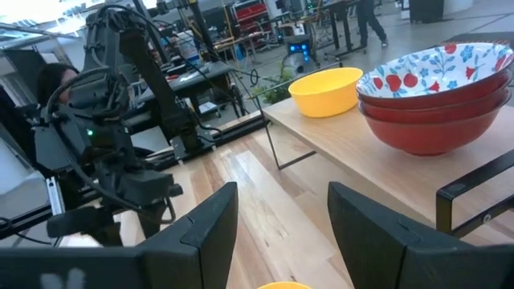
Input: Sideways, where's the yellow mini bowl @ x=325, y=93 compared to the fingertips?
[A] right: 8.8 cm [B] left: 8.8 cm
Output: A
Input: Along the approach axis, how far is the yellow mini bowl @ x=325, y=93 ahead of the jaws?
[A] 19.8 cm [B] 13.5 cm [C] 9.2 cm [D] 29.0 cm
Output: D
